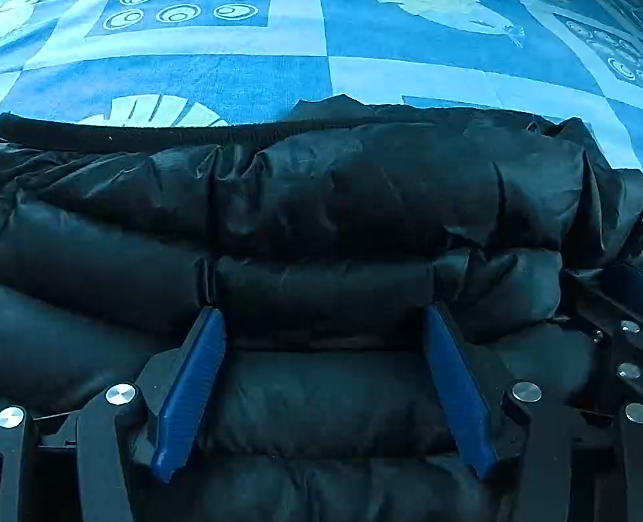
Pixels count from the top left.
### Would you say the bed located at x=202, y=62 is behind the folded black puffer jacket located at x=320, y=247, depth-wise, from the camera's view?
Yes

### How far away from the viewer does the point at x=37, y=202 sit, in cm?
12.5 centimeters

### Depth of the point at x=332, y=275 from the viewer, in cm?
11.9 centimeters

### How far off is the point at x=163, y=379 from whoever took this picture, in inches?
3.3 inches

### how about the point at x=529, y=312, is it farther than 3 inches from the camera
Yes

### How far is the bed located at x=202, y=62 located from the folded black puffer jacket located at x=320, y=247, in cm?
19.1 centimeters

